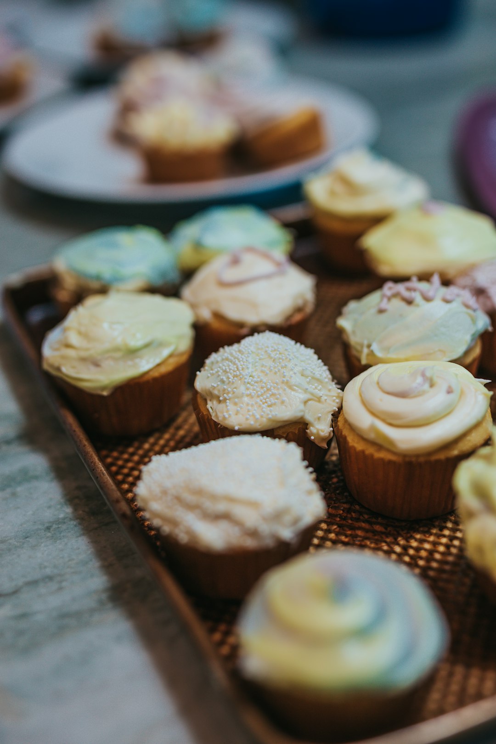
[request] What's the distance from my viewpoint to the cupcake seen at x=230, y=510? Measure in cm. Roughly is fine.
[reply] Approx. 42 cm.
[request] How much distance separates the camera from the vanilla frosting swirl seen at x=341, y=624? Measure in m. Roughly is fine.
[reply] Approx. 0.37 m.
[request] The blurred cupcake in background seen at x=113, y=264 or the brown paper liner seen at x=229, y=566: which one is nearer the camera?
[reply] The brown paper liner.
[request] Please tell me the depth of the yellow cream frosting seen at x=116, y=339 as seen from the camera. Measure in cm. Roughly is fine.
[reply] Approx. 53 cm.
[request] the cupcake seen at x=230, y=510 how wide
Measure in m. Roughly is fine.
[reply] Approx. 0.07 m.
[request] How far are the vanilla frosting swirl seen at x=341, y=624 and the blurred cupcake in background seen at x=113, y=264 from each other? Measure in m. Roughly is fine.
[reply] Approx. 0.30 m.
